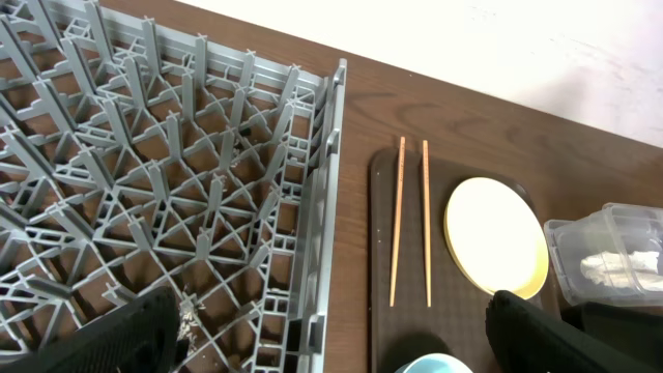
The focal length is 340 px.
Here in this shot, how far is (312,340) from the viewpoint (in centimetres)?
28.6

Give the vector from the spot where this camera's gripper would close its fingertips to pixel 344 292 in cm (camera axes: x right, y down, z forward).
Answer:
(1.3, 9.1, 30.3)

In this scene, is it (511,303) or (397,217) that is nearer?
(511,303)

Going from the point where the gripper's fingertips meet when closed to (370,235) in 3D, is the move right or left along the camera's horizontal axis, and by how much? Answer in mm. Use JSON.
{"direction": "right", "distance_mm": 48}

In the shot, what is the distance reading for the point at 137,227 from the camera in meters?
0.270

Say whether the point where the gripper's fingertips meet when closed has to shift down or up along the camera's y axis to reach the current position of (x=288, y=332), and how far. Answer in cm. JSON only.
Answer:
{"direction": "down", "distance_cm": 11.7}

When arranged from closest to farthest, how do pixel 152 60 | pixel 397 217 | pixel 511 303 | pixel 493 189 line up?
pixel 511 303, pixel 152 60, pixel 397 217, pixel 493 189

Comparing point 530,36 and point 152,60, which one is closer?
point 152,60

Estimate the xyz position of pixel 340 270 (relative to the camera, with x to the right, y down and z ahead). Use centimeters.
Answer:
(0.7, 10.1, 40.7)

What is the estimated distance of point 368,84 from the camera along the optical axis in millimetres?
555

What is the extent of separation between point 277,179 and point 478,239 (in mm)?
308

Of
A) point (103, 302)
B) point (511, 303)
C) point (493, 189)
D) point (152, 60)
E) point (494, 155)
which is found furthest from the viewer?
point (494, 155)

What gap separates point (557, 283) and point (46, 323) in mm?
645

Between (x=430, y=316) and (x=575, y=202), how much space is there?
0.406 m

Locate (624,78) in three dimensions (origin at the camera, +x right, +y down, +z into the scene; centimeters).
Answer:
(54.1, -20.3, 62.1)

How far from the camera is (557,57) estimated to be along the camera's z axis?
0.577 metres

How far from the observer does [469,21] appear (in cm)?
51.5

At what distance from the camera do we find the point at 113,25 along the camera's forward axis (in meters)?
0.403

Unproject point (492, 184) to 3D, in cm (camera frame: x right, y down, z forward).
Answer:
(25.1, -0.3, 53.3)

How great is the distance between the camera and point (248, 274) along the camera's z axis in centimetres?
36.1

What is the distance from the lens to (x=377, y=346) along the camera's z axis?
384 millimetres

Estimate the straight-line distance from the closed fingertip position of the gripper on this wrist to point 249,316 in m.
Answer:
0.274

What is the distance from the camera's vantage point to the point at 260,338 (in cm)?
34.2

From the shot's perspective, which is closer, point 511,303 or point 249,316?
point 511,303

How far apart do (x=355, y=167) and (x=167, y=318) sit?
15.74 inches

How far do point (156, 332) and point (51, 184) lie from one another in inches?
13.20

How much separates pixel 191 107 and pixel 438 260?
372mm
